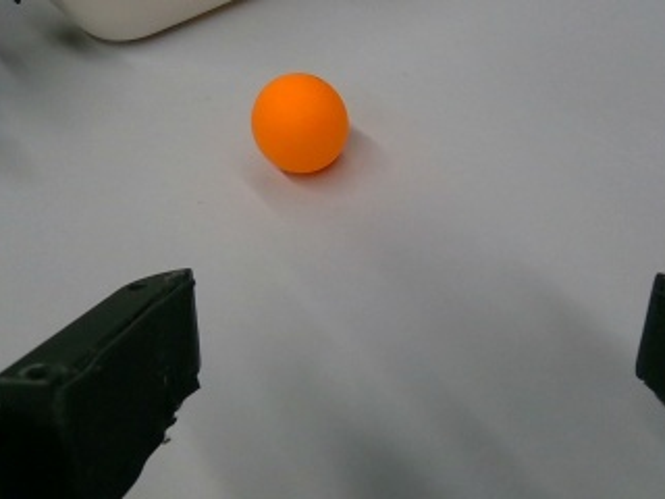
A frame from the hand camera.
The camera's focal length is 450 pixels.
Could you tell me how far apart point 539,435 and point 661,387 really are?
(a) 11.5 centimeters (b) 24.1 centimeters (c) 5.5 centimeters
(c)
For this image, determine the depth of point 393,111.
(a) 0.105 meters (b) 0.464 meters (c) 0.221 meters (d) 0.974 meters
(c)
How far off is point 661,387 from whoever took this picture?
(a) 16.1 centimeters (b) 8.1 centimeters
(b)
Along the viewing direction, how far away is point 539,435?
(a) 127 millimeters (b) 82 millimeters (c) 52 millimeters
(a)
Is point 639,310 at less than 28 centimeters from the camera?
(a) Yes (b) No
(a)
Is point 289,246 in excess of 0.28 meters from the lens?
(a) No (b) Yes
(a)
